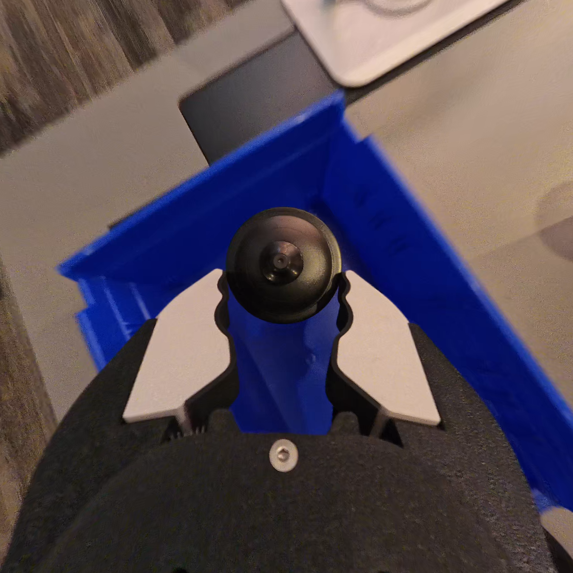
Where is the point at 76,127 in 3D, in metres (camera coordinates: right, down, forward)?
(-0.257, -0.194, 0.294)

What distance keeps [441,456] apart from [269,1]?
0.437 m

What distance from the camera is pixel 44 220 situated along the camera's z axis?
284 millimetres

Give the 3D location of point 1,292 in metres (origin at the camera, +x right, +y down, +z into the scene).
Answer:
(-1.355, 0.029, 1.141)

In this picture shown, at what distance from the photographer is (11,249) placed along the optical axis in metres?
0.284

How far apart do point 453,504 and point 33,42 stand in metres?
2.325

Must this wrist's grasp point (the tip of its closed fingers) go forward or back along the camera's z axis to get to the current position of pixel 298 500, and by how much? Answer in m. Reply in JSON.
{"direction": "back", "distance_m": 0.101}

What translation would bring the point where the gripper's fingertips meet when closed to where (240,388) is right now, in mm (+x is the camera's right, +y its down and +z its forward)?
(-44, 107, 89)

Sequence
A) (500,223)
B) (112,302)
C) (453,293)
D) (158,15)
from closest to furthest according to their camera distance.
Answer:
(453,293) → (112,302) → (500,223) → (158,15)

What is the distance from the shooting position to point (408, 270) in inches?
6.78

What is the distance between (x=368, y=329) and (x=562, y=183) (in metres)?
0.284

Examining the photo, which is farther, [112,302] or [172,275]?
[172,275]

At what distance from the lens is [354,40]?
10.14 inches

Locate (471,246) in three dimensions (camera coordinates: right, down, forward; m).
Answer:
(0.174, -0.037, 0.225)

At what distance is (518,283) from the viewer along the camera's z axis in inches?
8.54

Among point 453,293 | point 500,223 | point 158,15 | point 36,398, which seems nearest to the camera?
point 453,293

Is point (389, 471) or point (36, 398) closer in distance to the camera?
point (389, 471)

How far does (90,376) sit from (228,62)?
15.04 inches

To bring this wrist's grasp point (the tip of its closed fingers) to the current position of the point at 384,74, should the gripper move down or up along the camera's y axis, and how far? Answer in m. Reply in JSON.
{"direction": "up", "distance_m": 0.217}

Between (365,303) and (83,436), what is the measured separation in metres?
0.096

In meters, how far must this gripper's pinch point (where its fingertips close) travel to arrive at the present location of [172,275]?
0.137

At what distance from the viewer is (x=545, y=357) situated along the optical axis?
20.7 centimetres

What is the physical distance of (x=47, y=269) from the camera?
10.87 inches

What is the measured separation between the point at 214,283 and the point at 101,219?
0.833ft

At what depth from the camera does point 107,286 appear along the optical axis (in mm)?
179

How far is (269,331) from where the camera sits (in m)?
0.237

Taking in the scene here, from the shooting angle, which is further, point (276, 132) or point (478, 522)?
point (276, 132)
